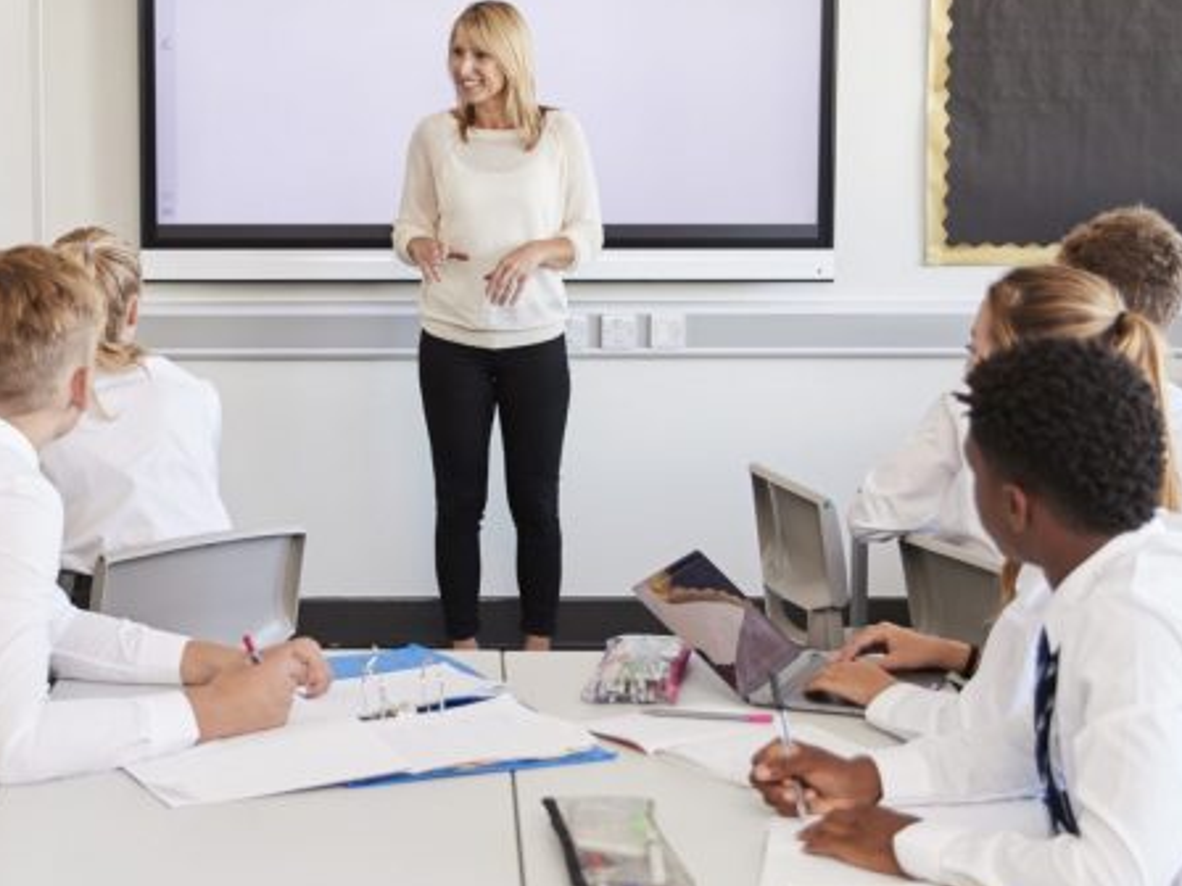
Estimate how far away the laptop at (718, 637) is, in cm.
232.8
